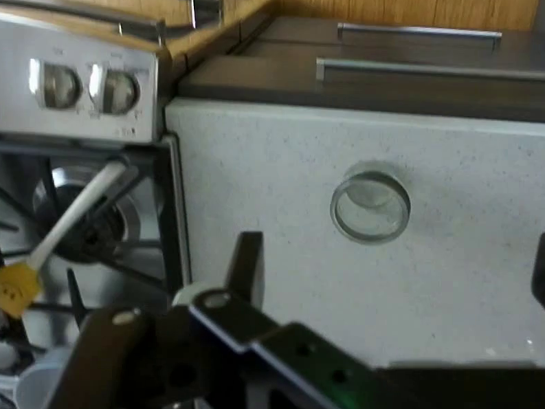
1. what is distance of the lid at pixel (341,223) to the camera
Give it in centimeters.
Roughly 62.2 cm
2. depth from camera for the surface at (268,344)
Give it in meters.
Roughly 0.093 m
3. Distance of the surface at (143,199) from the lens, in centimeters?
Roughly 66.5 cm
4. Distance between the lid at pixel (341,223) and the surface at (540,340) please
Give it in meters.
Roughly 0.325 m
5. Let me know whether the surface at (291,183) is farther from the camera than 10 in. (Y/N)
Y
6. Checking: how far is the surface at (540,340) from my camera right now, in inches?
Roughly 26.3 in
